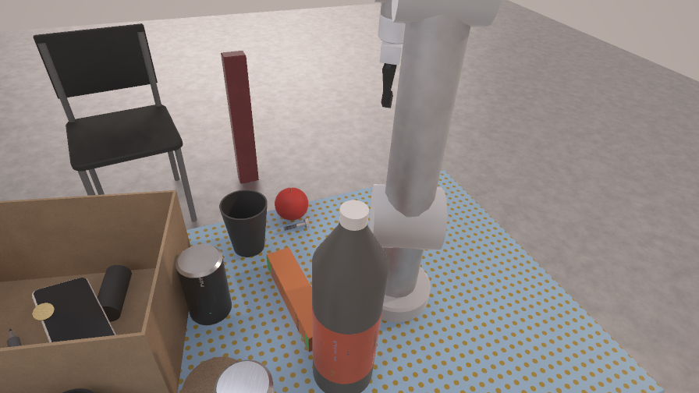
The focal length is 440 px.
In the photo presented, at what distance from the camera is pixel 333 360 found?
55.3 centimetres

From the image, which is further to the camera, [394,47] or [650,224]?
[650,224]

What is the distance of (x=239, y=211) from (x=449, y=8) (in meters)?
0.531

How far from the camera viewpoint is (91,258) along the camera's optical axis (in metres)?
0.733

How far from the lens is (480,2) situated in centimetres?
42.6

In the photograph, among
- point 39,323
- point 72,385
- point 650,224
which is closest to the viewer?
point 72,385

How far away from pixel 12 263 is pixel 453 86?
73.9 centimetres

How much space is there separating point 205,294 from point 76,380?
0.182m

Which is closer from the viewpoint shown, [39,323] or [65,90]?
[39,323]

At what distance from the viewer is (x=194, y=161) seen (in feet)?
8.520

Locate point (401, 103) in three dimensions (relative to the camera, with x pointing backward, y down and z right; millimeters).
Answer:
(-517, -110, 61)

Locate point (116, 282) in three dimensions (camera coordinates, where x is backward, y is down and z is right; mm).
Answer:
(-696, 137, -371)

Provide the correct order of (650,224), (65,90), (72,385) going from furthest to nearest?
(650,224) > (65,90) > (72,385)

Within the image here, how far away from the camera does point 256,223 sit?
0.751m

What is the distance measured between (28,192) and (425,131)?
8.285 ft

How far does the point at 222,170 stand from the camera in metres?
2.544

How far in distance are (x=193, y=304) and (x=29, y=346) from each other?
0.714ft

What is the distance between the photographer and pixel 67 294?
65.4 cm

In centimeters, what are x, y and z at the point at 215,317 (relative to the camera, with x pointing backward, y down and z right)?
(-67.9, 18.9, -20.8)

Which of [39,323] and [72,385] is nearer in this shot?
[72,385]

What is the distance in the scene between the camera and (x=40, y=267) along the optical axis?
28.61 inches

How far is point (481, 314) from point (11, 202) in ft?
2.452

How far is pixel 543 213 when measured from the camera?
2.383 meters
